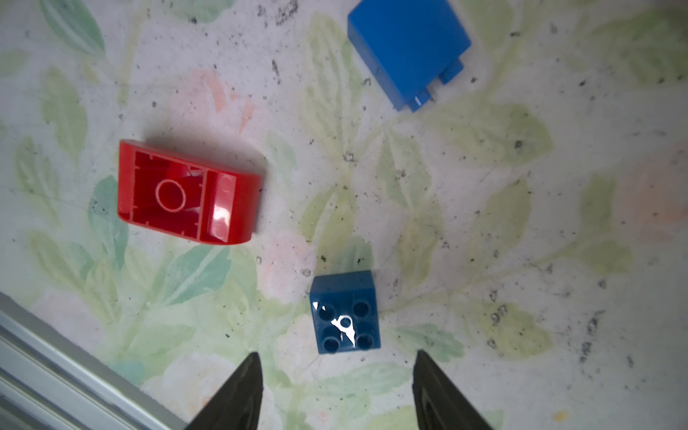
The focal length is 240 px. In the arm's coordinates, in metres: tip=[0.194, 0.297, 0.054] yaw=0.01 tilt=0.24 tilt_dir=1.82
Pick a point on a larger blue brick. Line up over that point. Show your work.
Larger blue brick: pixel (407, 49)
Going straight down, the gripper lands at: (342, 320)
Gap right in the image: about 0.024 m
Gap up in the image: about 0.111 m
Image right, in the arm's axes = (cos(yaw), sin(yaw)) = (cos(0.01), sin(0.01)) = (1.000, 0.010)
Image up, in the arm's axes = (-sin(yaw), cos(yaw)) = (-0.010, 1.000)
Move = gap right * image right + gap up * image up = 0.024 * (1.000, 0.010) + 0.111 * (-0.010, 1.000) = (0.023, 0.111) m
New position = tip + move = (0.194, 0.297) + (0.023, 0.111) = (0.217, 0.408) m
Distance to move = sqrt(0.023^2 + 0.111^2) = 0.113 m
Lined up before moving (within 0.02 m)? 0.113 >= 0.02, so no
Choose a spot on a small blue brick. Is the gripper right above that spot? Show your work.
Small blue brick: pixel (345, 313)
Going straight down, the gripper lands at: (342, 320)
Gap right in the image: about 0.001 m
Gap up in the image: about 0.003 m
Image right, in the arm's axes = (cos(yaw), sin(yaw)) = (cos(0.01), sin(0.01)) = (1.000, 0.010)
Image up, in the arm's axes = (-sin(yaw), cos(yaw)) = (-0.010, 1.000)
Move = gap right * image right + gap up * image up = 0.001 * (1.000, 0.010) + 0.003 * (-0.010, 1.000) = (0.001, 0.003) m
New position = tip + move = (0.194, 0.297) + (0.001, 0.003) = (0.195, 0.300) m
Distance to move = sqrt(0.001^2 + 0.003^2) = 0.003 m
Lined up (within 0.02 m)? 0.003 < 0.02, so yes
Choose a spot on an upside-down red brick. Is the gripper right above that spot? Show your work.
Upside-down red brick: pixel (187, 193)
Going straight down, the gripper lands at: (342, 320)
Gap right in the image: about -0.075 m
Gap up in the image: about 0.057 m
Image right, in the arm's axes = (cos(yaw), sin(yaw)) = (cos(0.01), sin(0.01)) = (1.000, 0.010)
Image up, in the arm's axes = (-sin(yaw), cos(yaw)) = (-0.010, 1.000)
Move = gap right * image right + gap up * image up = -0.075 * (1.000, 0.010) + 0.057 * (-0.010, 1.000) = (-0.076, 0.056) m
New position = tip + move = (0.194, 0.297) + (-0.076, 0.056) = (0.118, 0.353) m
Distance to move = sqrt((-0.076)^2 + 0.056^2) = 0.094 m
Lined up (within 0.02 m)? 0.094 >= 0.02, so no
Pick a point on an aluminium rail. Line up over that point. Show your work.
Aluminium rail: pixel (56, 371)
Going straight down, the gripper lands at: (342, 320)
Gap right in the image: about -0.194 m
Gap up in the image: about -0.058 m
Image right, in the arm's axes = (cos(yaw), sin(yaw)) = (cos(0.01), sin(0.01)) = (1.000, 0.010)
Image up, in the arm's axes = (-sin(yaw), cos(yaw)) = (-0.010, 1.000)
Move = gap right * image right + gap up * image up = -0.194 * (1.000, 0.010) + (-0.058) * (-0.010, 1.000) = (-0.193, -0.060) m
New position = tip + move = (0.194, 0.297) + (-0.193, -0.060) = (0.001, 0.237) m
Distance to move = sqrt((-0.193)^2 + (-0.060)^2) = 0.202 m
Lined up before moving (within 0.02 m)? 0.202 >= 0.02, so no
